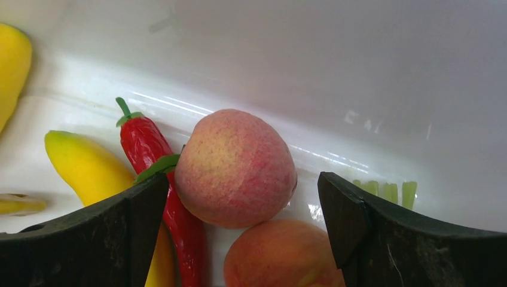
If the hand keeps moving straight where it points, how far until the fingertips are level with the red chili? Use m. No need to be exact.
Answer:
0.03 m
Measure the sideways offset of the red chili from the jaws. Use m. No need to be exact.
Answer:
0.07 m to the left
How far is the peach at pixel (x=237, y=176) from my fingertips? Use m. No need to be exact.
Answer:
0.02 m
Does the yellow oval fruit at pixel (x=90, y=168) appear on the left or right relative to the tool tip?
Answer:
Left
